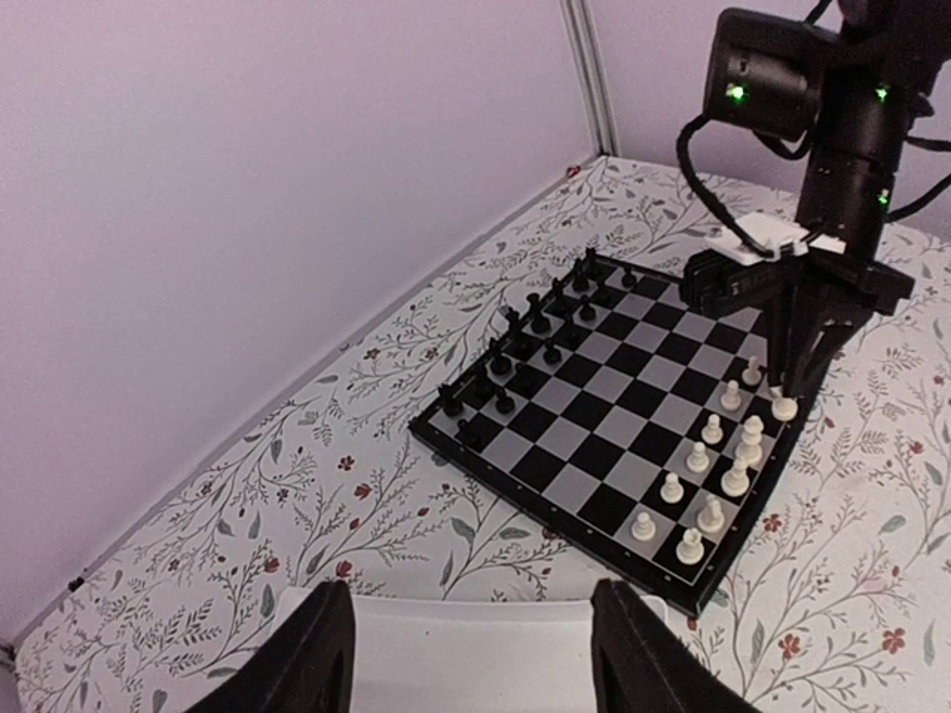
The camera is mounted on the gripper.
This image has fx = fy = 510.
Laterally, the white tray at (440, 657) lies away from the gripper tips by 0.8 inches left.
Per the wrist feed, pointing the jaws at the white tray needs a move down.
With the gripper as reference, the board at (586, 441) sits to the right.
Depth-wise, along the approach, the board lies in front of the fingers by 9.6 inches.
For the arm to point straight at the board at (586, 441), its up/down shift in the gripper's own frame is 5.4 inches down.
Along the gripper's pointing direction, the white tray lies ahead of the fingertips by 4.6 inches.
